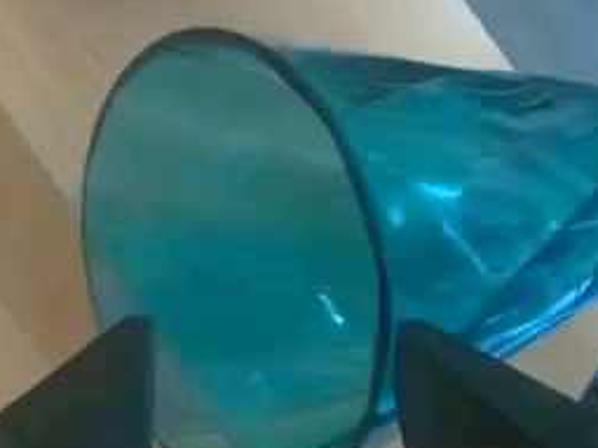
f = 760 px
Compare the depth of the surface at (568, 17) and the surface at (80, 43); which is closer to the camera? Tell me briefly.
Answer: Pretty sure it's the surface at (80, 43).
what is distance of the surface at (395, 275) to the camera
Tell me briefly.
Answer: Estimated at 123 mm.
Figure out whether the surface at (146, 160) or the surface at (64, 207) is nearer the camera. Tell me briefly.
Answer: The surface at (146, 160).
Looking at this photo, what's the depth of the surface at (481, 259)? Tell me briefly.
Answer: 135 mm from the camera.
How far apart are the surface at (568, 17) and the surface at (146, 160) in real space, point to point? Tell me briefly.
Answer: That's roughly 2320 mm.
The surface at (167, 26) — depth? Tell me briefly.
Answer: 226 mm or so.
